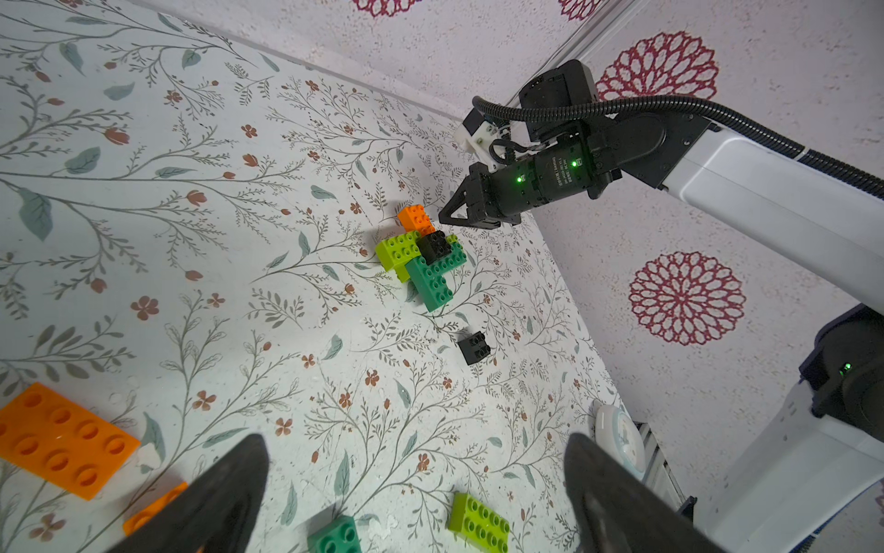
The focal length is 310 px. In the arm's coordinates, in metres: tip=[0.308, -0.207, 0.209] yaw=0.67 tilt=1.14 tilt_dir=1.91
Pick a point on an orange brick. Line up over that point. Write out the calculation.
Orange brick: pixel (56, 440)
Going straight down, the gripper lands at: (263, 469)
Error right in the image ≈ -0.117 m
Error up in the image ≈ 0.011 m
Image right, in the arm's axes = (cos(yaw), sin(yaw)) = (cos(0.67), sin(0.67)) = (0.784, 0.621)
Image up, in the arm's axes = (-sin(yaw), cos(yaw)) = (-0.621, 0.784)
Move = error right × image right + error up × image up = -0.117 × (0.784, 0.621) + 0.011 × (-0.621, 0.784) = (-0.099, -0.064) m
Target = tip + move = (0.308, -0.207) + (-0.099, -0.064) = (0.209, -0.271) m
Distance to move = √((-0.099)² + (-0.064)²) = 0.118 m
Lined up before moving (within 0.02 m)? 0.118 ≥ 0.02, so no
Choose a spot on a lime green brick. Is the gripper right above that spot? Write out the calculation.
Lime green brick: pixel (474, 521)
Going straight down, the gripper lands at: (263, 469)
Error right in the image ≈ 0.202 m
Error up in the image ≈ -0.039 m
Image right, in the arm's axes = (cos(yaw), sin(yaw)) = (cos(0.67), sin(0.67)) = (0.784, 0.621)
Image up, in the arm's axes = (-sin(yaw), cos(yaw)) = (-0.621, 0.784)
Move = error right × image right + error up × image up = 0.202 × (0.784, 0.621) + (-0.039) × (-0.621, 0.784) = (0.183, 0.095) m
Target = tip + move = (0.308, -0.207) + (0.183, 0.095) = (0.491, -0.112) m
Distance to move = √(0.183² + 0.095²) = 0.206 m
Lined up (within 0.02 m)? 0.206 ≥ 0.02, so no
